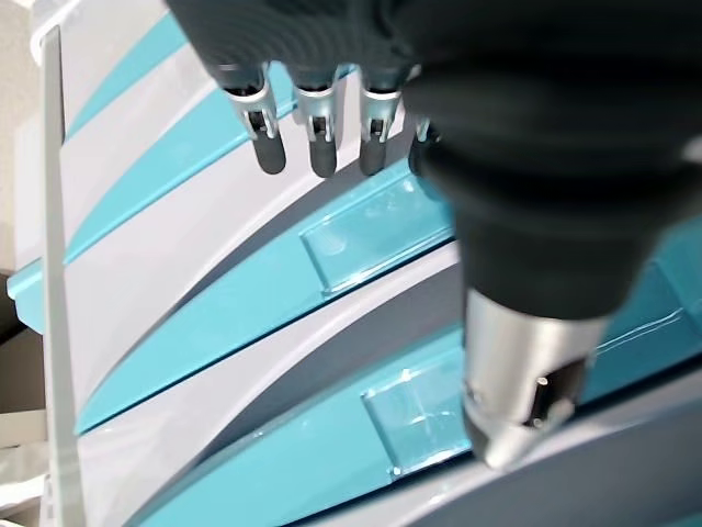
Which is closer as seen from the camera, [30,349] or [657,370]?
[657,370]

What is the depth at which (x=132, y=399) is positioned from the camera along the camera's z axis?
0.691 ft

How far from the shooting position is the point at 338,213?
185 mm

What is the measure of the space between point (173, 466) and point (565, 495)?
0.646ft

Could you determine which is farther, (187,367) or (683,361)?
(187,367)

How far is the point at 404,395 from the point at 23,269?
388 millimetres

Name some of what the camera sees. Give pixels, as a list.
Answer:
- clear handle plate (373,235)

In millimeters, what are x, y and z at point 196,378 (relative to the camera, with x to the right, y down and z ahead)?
(-88, 52, 199)

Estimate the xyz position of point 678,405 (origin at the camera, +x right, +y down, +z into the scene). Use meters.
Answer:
(0.129, 0.045, 0.133)

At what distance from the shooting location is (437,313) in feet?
0.548

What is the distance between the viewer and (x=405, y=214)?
0.176 metres

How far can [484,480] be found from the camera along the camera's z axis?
146 millimetres

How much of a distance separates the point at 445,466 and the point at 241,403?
110mm

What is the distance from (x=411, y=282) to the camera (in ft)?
0.566

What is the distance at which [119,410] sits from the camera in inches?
8.37

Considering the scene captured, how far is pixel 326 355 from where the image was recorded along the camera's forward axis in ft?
0.592

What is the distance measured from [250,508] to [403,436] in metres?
0.085

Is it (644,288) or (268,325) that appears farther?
(268,325)
